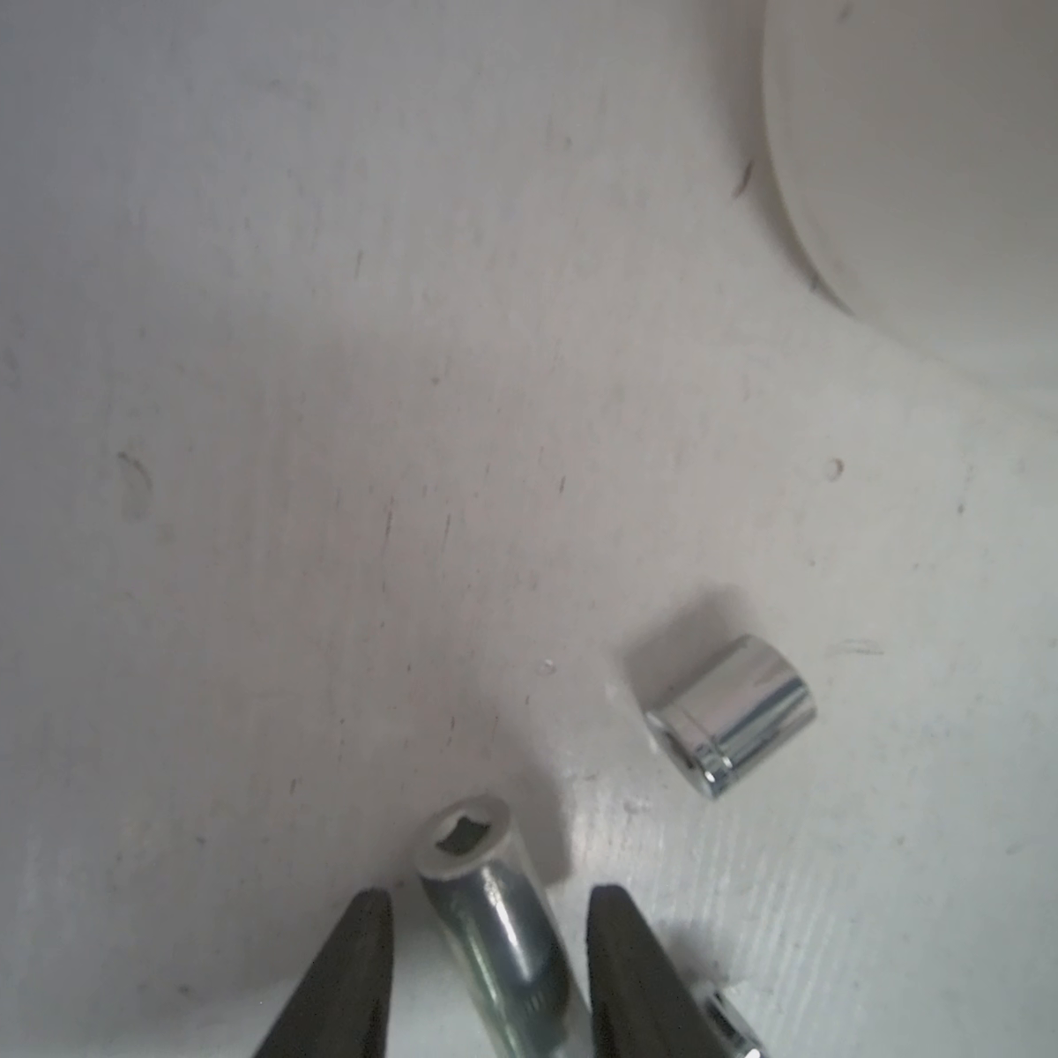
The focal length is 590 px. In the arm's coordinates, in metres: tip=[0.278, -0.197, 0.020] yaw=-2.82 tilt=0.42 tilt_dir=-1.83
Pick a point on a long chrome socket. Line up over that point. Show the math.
Long chrome socket: pixel (487, 905)
Where the gripper would land: (449, 893)
Error right in the image ≈ 0.004 m
Error up in the image ≈ 0.003 m
Image right, in the arm's axes = (cos(yaw), sin(yaw)) = (cos(-2.82), sin(-2.82)) = (-0.949, -0.316)
Image up, in the arm's axes = (-sin(yaw), cos(yaw)) = (0.316, -0.949)
Move = error right × image right + error up × image up = 0.004 × (-0.949, -0.316) + 0.003 × (0.316, -0.949) = (-0.003, -0.004) m
New position = tip + move = (0.278, -0.197) + (-0.003, -0.004) = (0.275, -0.201) m
Length of the move = √((-0.003)² + (-0.004)²) = 0.005 m
Lined up before moving (within 0.02 m)? 0.005 < 0.02, so yes
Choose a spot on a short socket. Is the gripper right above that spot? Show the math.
Short socket: pixel (729, 716)
Where the gripper would land: (449, 893)
Error right in the image ≈ 0.046 m
Error up in the image ≈ 0.026 m
Image right, in the arm's axes = (cos(yaw), sin(yaw)) = (cos(-2.82), sin(-2.82)) = (-0.949, -0.316)
Image up, in the arm's axes = (-sin(yaw), cos(yaw)) = (0.316, -0.949)
Move = error right × image right + error up × image up = 0.046 × (-0.949, -0.316) + 0.026 × (0.316, -0.949) = (-0.035, -0.039) m
New position = tip + move = (0.278, -0.197) + (-0.035, -0.039) = (0.243, -0.236) m
Length of the move = √((-0.035)² + (-0.039)²) = 0.052 m
Lined up (within 0.02 m)? 0.052 ≥ 0.02, so no
